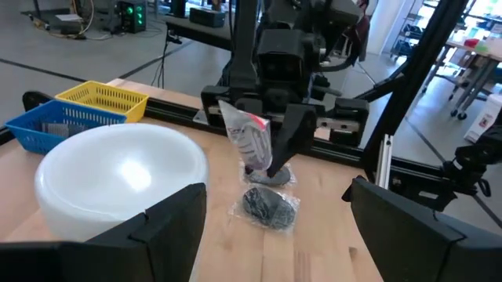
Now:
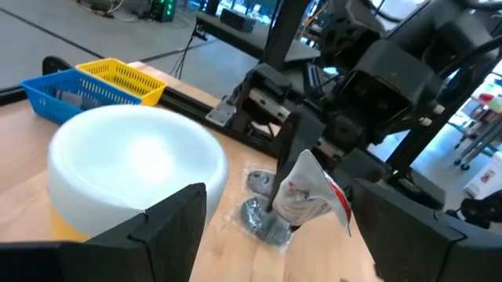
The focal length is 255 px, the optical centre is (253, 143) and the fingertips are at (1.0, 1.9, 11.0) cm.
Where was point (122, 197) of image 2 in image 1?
[110, 212]
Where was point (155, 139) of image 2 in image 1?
[136, 152]
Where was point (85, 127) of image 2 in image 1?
[68, 153]
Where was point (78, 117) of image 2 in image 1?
[60, 145]
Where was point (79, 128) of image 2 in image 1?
[62, 156]
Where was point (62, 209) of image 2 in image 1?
[58, 232]
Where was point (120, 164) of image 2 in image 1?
[105, 183]
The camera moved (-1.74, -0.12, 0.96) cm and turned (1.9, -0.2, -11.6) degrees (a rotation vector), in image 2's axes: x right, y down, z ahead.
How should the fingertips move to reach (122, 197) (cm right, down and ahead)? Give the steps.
Match in image 1: (110, 212)
Lens distortion: small
Without the rotation = (110, 212) rotated by (-1.9, 0.2, 11.6) degrees = (98, 191)
Disparity in x = 98 − 122 = -24 px
Pixels from centre = 98 − 253 = -155 px
Depth = (focal length × move right − pixels from centre × move ahead) / disparity = (255 × (-1.74) − (-155) × 0.96) / (-24) = (-443.7 − (-148.8)) / (-24) = -294.9 / (-24) = 12.3 cm
Right of the camera = (x − centre x) × depth / focal length = (122 − 253) × 12.3 / 255 = -6.3 cm
Down from the camera = (y − centre y) × depth / focal length = (197 − 143) × 12.3 / 255 = 2.6 cm
Offset = (right, down, depth) − fingertips = (-6.3, 2.6, 12.3) − (1.0, 1.9, 11.0) = (-7.3, 0.7, 1.3) cm
Between the fingers? no
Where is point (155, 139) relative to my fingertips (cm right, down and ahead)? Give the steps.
Match in image 1: (136, 152)
Lens distortion: small, but the parallax is too slight for a reliable depth
Estimated depth ≈ 17.1 cm
Right of the camera = (x − centre x) × depth / focal length = (155 − 253) × 17.1 / 255 = -6.6 cm
Down from the camera = (y − centre y) × depth / focal length = (139 − 143) × 17.1 / 255 = -0.3 cm
Offset = (right, down, depth) − fingertips = (-6.6, -0.3, 17.1) − (1.0, 1.9, 11.0) = (-7.6, -2.2, 6.1) cm
Between the fingers? no
